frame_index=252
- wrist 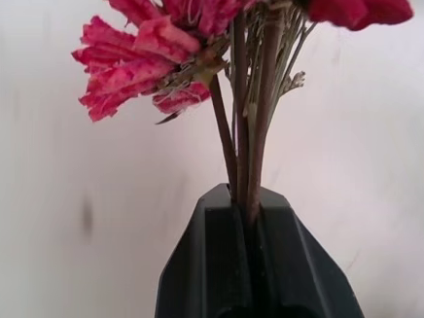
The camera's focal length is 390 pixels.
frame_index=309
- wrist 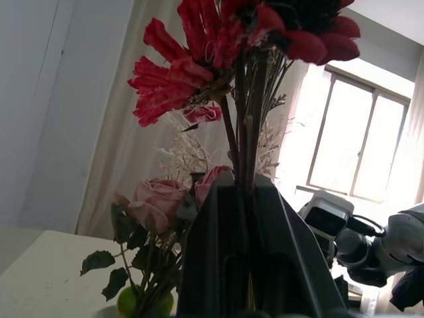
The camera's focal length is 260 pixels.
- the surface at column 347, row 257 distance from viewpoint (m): 0.365
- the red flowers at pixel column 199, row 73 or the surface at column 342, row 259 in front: red flowers at pixel column 199, row 73
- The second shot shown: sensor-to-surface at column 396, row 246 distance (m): 0.329
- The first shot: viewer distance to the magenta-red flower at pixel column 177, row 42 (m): 0.082
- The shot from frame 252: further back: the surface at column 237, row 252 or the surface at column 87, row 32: surface at column 87, row 32
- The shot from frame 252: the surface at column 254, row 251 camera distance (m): 0.073
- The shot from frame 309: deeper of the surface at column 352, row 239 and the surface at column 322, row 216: surface at column 352, row 239
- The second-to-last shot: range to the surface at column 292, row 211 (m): 0.078
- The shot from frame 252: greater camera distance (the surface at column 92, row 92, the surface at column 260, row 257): surface at column 92, row 92
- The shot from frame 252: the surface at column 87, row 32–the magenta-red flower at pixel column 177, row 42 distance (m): 0.023
